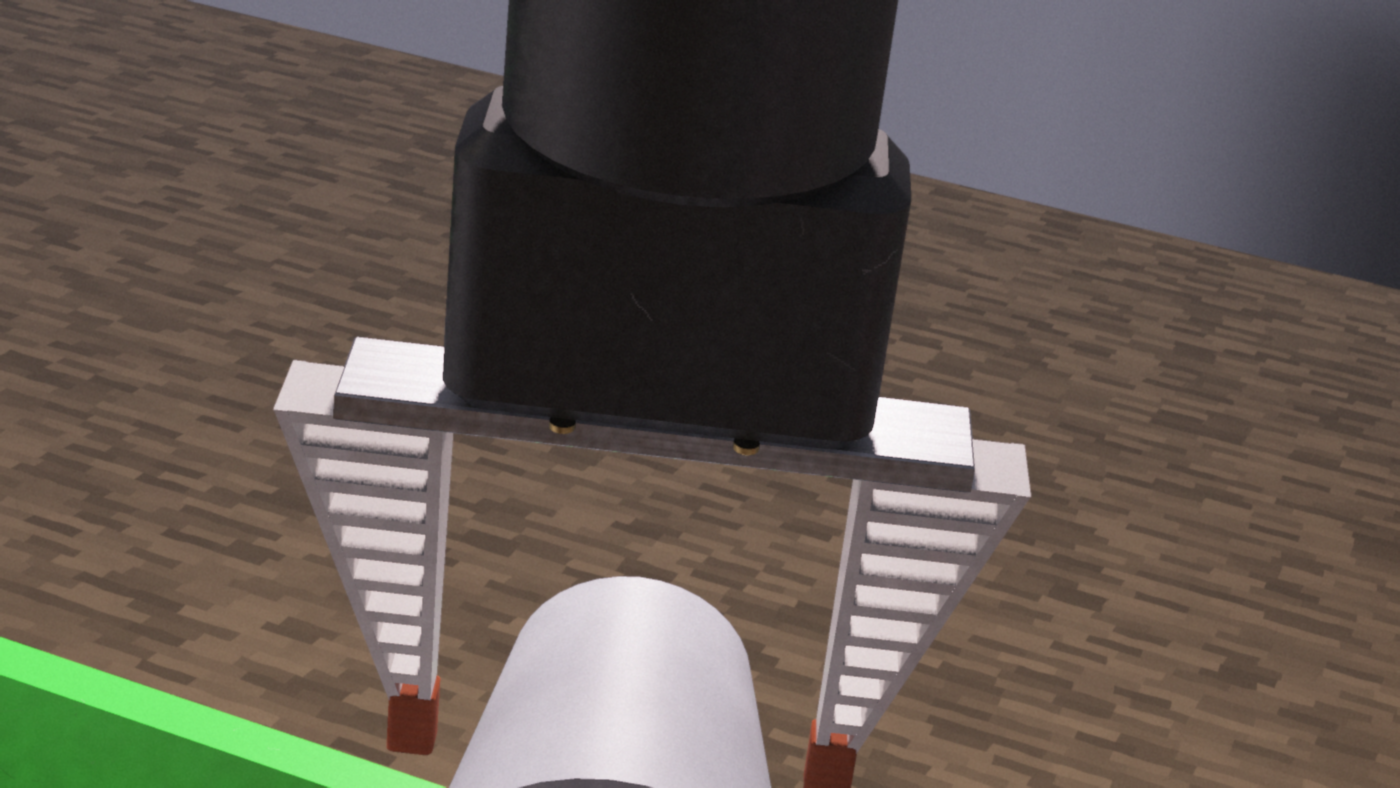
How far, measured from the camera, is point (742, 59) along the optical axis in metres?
0.38

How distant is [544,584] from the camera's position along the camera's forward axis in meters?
3.16

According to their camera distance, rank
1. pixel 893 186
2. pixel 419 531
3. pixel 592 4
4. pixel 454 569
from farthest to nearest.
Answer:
pixel 454 569
pixel 419 531
pixel 893 186
pixel 592 4

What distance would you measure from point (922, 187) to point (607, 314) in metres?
4.46

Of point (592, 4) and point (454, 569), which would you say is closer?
point (592, 4)

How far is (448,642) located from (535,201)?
8.597 feet

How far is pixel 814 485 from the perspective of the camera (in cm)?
352.7

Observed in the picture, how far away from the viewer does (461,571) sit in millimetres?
3162

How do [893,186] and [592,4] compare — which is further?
[893,186]

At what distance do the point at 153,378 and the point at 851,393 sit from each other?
3271mm

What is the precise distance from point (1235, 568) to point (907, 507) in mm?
3094

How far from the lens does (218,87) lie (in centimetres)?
487.6

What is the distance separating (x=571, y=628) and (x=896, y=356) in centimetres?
353.5

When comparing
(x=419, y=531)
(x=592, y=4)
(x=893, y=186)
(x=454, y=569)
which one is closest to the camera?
(x=592, y=4)

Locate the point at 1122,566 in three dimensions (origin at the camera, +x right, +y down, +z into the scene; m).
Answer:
(0.604, 0.247, 3.409)

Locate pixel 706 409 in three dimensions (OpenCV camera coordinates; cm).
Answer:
(0.1, 0.3, 43.0)

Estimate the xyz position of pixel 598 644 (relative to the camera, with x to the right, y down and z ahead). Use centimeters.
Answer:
(-2.1, 5.1, 49.0)

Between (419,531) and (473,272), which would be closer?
(473,272)

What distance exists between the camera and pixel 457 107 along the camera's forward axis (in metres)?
4.95

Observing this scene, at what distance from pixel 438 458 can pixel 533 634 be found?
0.07m

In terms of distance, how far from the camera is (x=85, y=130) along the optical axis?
4545 millimetres

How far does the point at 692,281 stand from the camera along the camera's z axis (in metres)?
0.42

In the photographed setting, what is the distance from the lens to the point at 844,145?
1.305 ft
